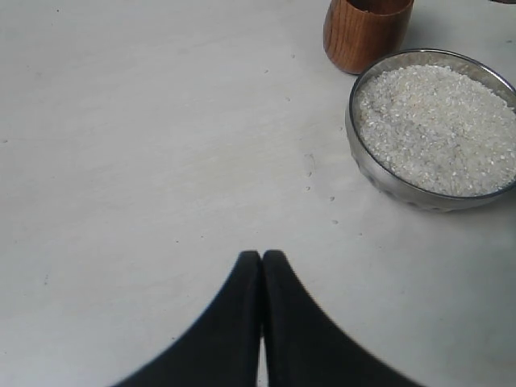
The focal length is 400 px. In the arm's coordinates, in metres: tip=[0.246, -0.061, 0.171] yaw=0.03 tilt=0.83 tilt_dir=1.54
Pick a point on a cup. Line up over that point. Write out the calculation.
Cup: pixel (364, 30)
Spot straight below the gripper: (240, 336)
Offset right in the picture ≈ 0.102 m
Offset up in the picture ≈ 0.245 m
Picture right, in the arm's axes = (cos(yaw), sin(yaw)) = (cos(0.03), sin(0.03)) = (1.000, 0.030)
Picture up, in the arm's axes = (-sin(yaw), cos(yaw)) = (-0.030, 1.000)
Move = offset right · picture right + offset up · picture up = 0.102 · (1.000, 0.030) + 0.245 · (-0.030, 1.000) = (0.095, 0.248) m
New position = tip + move = (0.246, -0.061) + (0.095, 0.248) = (0.341, 0.187) m
Distance to move = √(0.095² + 0.248²) = 0.266 m
Lined up before the move (within 0.02 m)? 0.266 ≥ 0.02, so no
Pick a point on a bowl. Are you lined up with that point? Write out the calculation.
Bowl: pixel (398, 189)
Spot straight below the gripper: (240, 336)
Offset right in the picture ≈ 0.110 m
Offset up in the picture ≈ 0.095 m
Picture right, in the arm's axes = (cos(yaw), sin(yaw)) = (cos(0.03), sin(0.03)) = (1.000, 0.030)
Picture up, in the arm's axes = (-sin(yaw), cos(yaw)) = (-0.030, 1.000)
Move = offset right · picture right + offset up · picture up = 0.110 · (1.000, 0.030) + 0.095 · (-0.030, 1.000) = (0.107, 0.098) m
New position = tip + move = (0.246, -0.061) + (0.107, 0.098) = (0.353, 0.037) m
Distance to move = √(0.107² + 0.098²) = 0.145 m
Lined up (within 0.02 m)? 0.145 ≥ 0.02, so no
